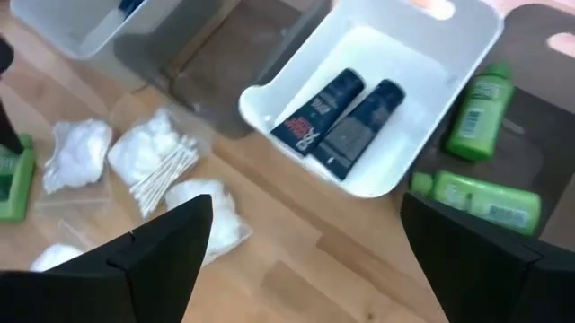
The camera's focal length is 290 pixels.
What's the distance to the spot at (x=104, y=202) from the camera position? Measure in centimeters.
~31.3 cm.

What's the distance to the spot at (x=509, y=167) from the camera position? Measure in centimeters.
~27.0 cm.

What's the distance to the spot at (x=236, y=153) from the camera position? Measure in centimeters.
~31.1 cm.

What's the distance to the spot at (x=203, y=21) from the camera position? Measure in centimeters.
~35.4 cm.

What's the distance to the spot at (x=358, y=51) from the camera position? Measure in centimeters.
~32.3 cm.

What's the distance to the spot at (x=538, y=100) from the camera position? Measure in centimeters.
~28.5 cm.

